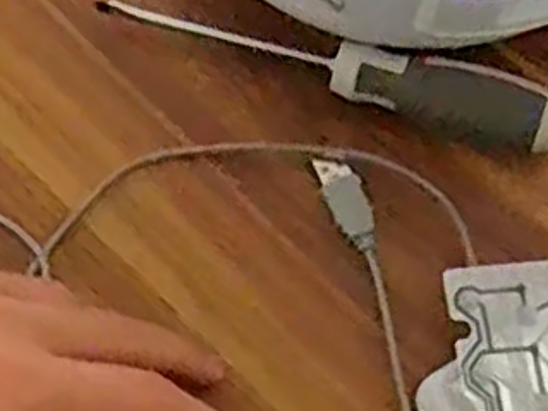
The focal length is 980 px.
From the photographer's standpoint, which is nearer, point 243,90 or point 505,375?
point 505,375

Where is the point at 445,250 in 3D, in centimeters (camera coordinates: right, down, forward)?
(6.3, 1.6, 36.1)

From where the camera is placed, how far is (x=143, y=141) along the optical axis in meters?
0.38

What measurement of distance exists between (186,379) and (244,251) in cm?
6.1

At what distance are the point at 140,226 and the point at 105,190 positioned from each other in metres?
0.02

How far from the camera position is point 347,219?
368 mm

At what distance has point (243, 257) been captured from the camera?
1.213ft

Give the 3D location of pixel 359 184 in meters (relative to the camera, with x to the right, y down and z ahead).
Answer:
(0.032, -0.008, 0.372)

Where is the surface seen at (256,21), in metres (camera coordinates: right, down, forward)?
(-0.007, -0.074, 0.392)

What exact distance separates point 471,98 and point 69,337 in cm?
18.1

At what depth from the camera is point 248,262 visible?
369 mm

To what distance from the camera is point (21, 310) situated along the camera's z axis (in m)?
0.28

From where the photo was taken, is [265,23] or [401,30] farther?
[265,23]

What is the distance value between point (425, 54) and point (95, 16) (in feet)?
0.43

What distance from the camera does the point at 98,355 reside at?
0.29 metres

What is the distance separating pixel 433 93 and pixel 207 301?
0.383ft

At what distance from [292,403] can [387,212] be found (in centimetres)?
7.9

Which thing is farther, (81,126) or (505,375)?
(81,126)

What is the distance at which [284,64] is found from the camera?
15.46 inches

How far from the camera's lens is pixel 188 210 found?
1.216 feet

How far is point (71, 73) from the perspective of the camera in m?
0.39
